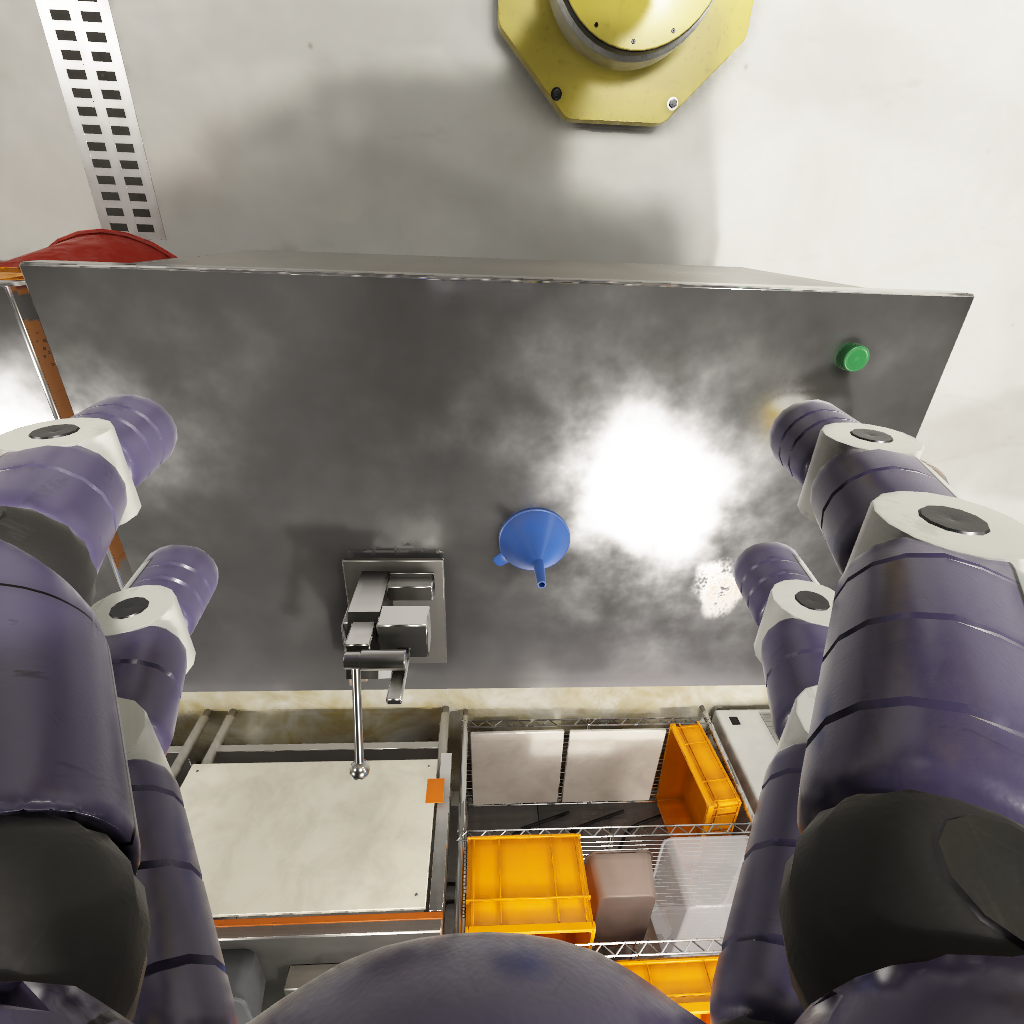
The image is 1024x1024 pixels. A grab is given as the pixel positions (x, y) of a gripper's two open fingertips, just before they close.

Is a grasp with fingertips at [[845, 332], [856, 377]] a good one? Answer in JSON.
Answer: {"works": true}

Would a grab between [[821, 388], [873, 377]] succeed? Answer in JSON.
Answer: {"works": false, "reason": "misses"}

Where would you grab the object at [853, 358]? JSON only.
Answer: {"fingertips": [[837, 377], [862, 335]]}

